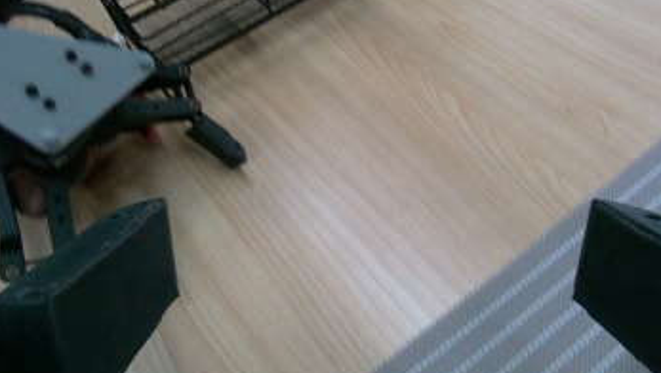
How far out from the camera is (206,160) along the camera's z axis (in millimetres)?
291

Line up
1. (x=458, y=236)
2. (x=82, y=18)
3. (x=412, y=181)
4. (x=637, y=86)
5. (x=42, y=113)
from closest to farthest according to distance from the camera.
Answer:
1. (x=42, y=113)
2. (x=458, y=236)
3. (x=412, y=181)
4. (x=637, y=86)
5. (x=82, y=18)

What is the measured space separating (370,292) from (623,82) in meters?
0.236

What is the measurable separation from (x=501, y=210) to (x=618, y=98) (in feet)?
0.419

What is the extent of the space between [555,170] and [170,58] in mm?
309

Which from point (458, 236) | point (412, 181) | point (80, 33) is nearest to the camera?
point (80, 33)

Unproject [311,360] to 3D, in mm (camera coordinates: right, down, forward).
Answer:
(-10, 90, 214)

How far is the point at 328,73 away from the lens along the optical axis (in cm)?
32.5

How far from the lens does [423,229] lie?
0.806 ft

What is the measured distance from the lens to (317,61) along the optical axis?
0.332m

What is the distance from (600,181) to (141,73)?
26.2 centimetres

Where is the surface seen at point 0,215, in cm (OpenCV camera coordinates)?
(-15.2, 1.4, 19.2)

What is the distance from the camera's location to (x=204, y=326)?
0.229 metres

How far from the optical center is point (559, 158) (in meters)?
0.261

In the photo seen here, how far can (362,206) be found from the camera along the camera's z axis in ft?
0.848

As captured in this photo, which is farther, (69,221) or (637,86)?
(637,86)

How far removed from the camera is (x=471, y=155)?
0.270 metres

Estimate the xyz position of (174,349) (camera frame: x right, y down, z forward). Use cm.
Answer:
(-8.4, 8.8, 22.4)

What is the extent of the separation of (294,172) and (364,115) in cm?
6.7

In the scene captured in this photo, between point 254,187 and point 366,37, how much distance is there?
16.3 cm

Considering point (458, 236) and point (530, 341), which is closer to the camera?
point (530, 341)

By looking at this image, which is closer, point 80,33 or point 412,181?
point 80,33

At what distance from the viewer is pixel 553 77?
0.978 feet
